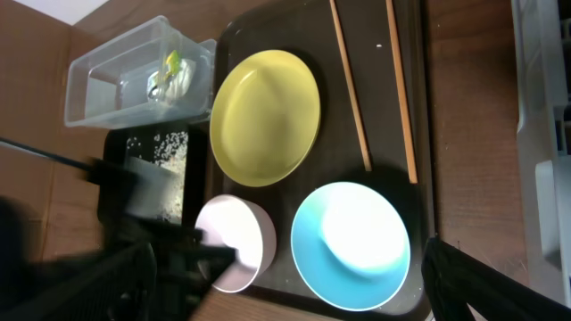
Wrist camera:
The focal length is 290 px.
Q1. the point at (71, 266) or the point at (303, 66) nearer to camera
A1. point at (71, 266)

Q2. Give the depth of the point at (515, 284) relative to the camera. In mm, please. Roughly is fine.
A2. 64

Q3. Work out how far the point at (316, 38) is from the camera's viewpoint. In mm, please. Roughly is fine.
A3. 371

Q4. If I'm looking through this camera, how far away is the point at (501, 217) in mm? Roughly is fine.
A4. 250

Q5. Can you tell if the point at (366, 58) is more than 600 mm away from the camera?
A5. no

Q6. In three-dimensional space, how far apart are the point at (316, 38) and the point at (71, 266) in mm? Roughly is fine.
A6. 346

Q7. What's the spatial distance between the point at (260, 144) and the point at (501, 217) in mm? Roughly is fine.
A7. 280

